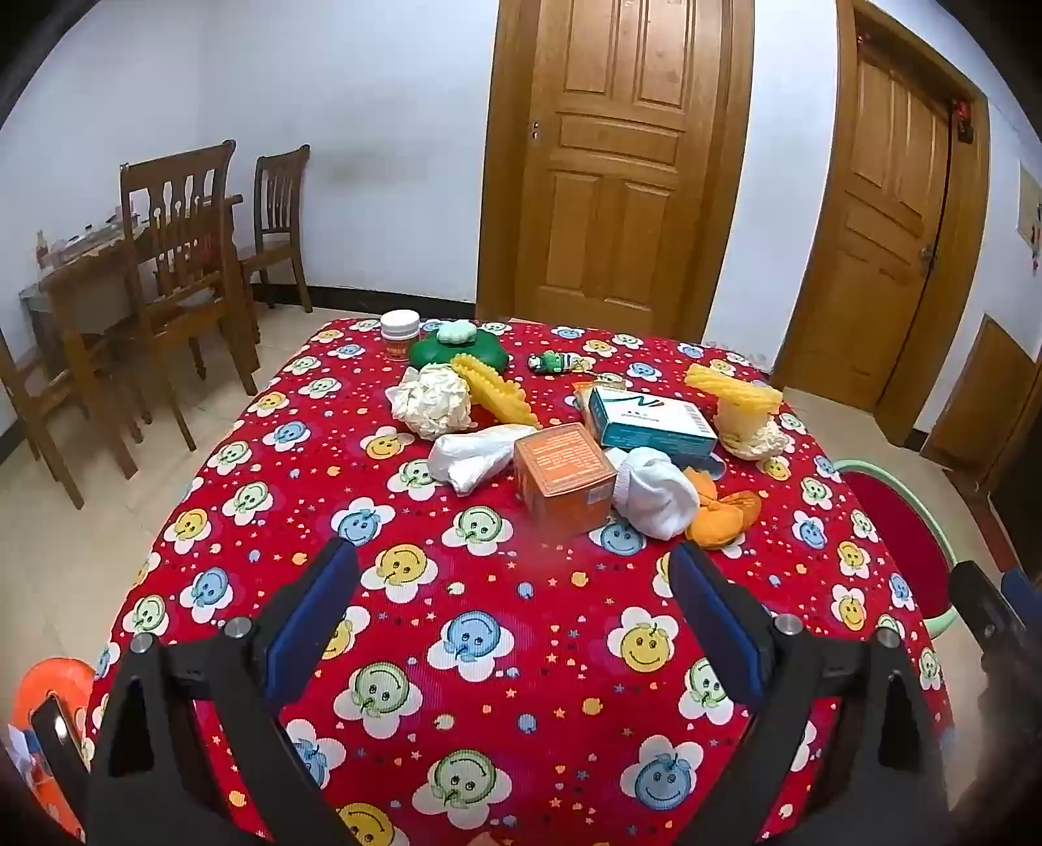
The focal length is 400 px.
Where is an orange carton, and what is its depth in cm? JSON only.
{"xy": [566, 480], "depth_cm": 21.0}
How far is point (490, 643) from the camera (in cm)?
17.5
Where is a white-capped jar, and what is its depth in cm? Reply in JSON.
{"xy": [399, 327], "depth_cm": 37.3}
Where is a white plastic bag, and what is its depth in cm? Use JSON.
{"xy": [461, 459], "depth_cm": 24.7}
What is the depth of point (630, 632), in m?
0.180
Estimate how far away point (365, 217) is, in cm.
158.2
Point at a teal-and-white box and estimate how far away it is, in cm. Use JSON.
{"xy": [627, 418], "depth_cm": 26.0}
